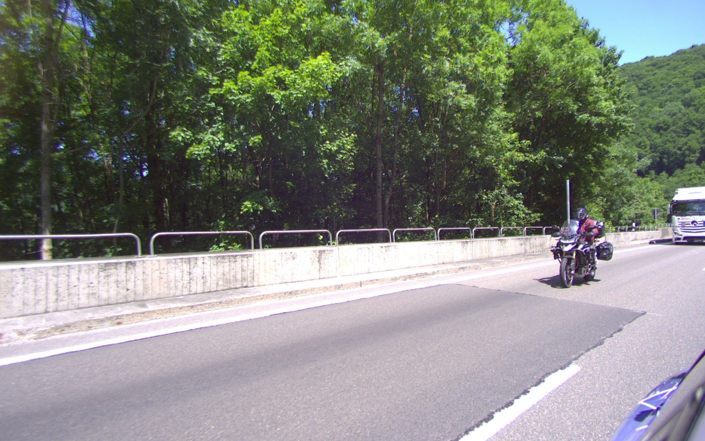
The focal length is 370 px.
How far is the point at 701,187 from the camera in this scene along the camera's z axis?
27.0m

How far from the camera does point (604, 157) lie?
33.0 meters

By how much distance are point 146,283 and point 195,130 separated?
5801 millimetres

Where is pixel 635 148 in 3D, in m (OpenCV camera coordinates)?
(28.94, -7.08, 38.46)

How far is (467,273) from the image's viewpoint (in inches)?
416

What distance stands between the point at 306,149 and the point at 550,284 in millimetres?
8191

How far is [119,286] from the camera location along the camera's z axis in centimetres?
601

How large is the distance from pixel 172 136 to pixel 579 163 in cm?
3229

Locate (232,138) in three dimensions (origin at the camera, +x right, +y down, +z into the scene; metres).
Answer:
(-3.42, -2.25, 10.69)

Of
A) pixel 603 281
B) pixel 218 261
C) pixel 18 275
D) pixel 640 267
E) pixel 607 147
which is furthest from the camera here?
pixel 607 147

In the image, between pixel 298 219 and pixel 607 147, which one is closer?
pixel 298 219

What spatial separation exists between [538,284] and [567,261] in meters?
0.85

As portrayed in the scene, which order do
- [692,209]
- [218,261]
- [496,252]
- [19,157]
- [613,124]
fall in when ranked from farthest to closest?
1. [692,209]
2. [613,124]
3. [496,252]
4. [19,157]
5. [218,261]

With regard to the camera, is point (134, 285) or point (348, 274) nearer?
point (134, 285)

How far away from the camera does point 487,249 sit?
45.2 ft

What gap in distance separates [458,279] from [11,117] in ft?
53.4

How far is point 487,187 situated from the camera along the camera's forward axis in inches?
968

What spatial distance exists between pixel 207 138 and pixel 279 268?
14.4 ft

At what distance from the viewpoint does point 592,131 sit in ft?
87.0

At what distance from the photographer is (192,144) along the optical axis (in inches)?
374

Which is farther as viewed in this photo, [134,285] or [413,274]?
[413,274]

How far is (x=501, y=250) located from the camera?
14.4 m

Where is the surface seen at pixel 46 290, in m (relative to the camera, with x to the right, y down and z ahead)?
(-4.44, 0.97, 5.42)
